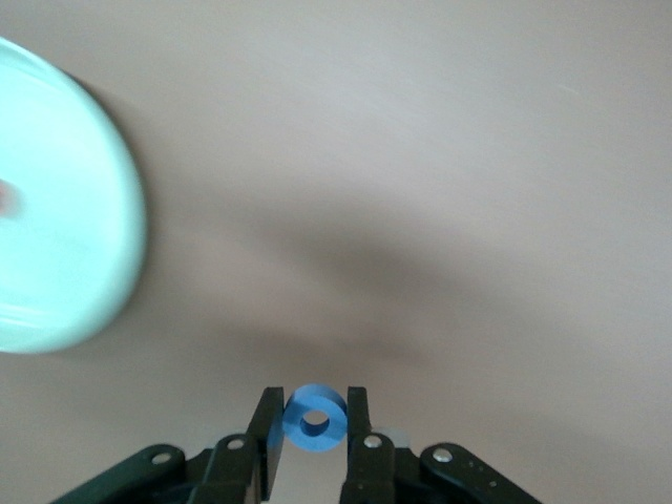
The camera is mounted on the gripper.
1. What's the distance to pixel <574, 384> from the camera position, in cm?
27.2 cm
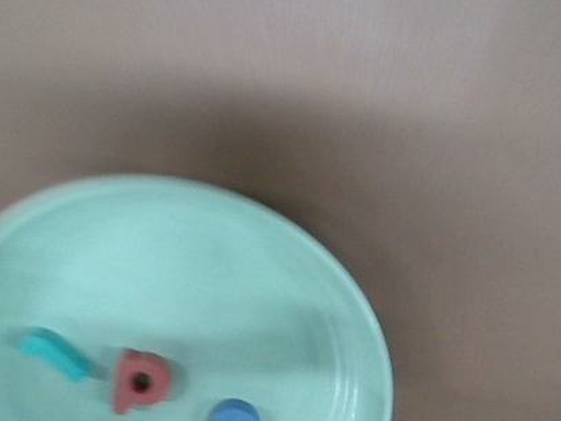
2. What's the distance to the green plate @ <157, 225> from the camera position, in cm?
21.9 cm
